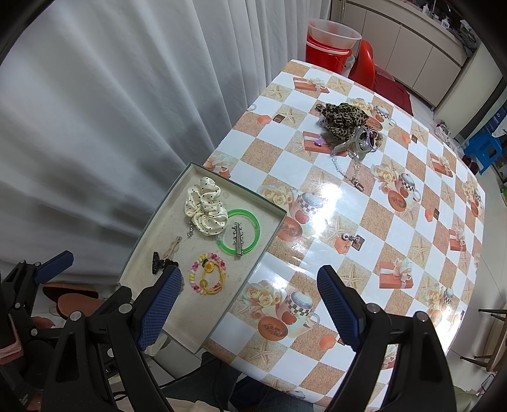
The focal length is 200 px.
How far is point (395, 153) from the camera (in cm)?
34.5
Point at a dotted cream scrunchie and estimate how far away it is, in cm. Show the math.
Position in the image: (205, 206)
Endpoints: (191, 187), (224, 228)
Apparent span = √((224 - 191)² + (228 - 187)²) = 53 px
Real span ≈ 9.1 cm
Distance = focal length × real span / apparent span = 200 × 9.1 / 53 = 34.3 cm
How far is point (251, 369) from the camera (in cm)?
27.2
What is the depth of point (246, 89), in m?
0.723
